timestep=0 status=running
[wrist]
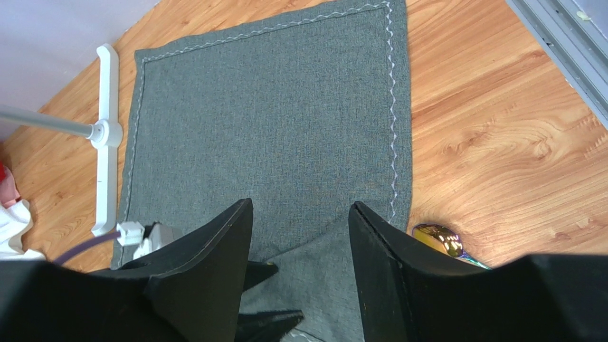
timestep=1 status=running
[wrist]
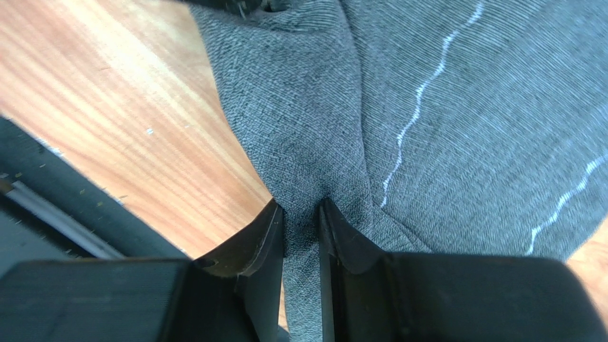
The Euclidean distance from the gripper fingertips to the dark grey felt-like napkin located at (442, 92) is 0.09 meters.
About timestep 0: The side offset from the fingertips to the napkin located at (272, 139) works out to 0.04 meters to the left.
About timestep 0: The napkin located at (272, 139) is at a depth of 0.43 meters.
